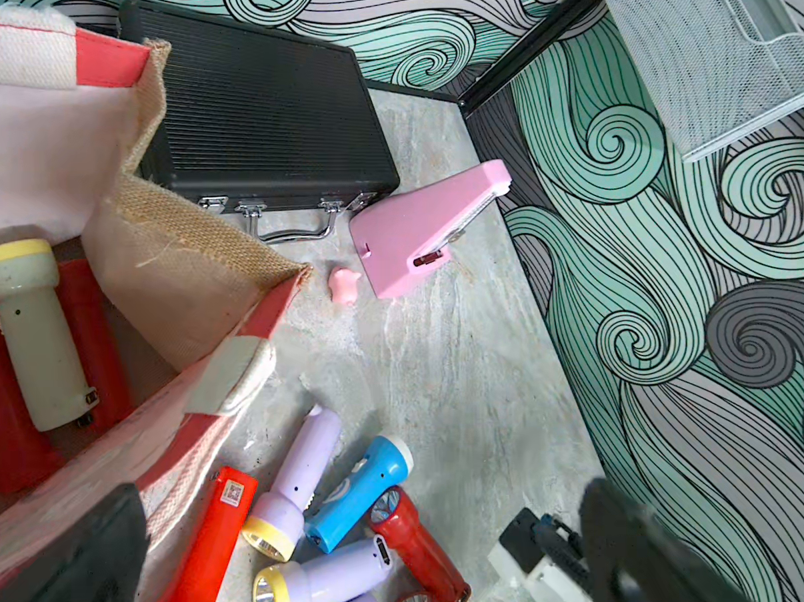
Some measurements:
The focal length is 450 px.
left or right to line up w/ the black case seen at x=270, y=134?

left

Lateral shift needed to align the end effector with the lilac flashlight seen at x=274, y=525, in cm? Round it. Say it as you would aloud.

seven centimetres to the left

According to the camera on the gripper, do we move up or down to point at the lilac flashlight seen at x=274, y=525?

down

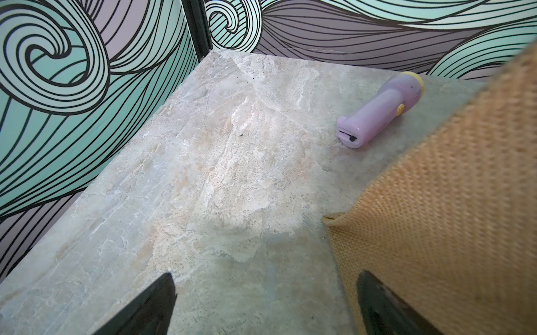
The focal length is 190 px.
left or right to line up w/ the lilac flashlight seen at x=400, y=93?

right

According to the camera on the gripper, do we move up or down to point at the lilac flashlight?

up

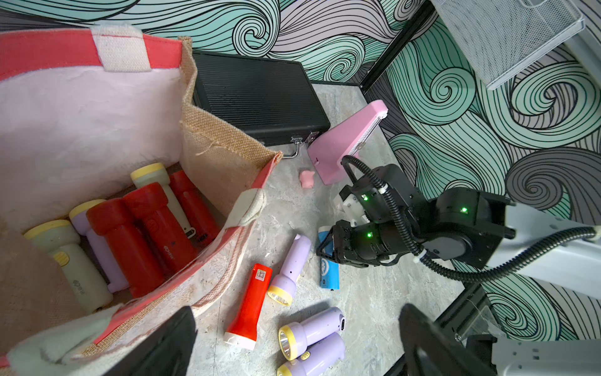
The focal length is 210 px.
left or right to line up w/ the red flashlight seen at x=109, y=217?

left

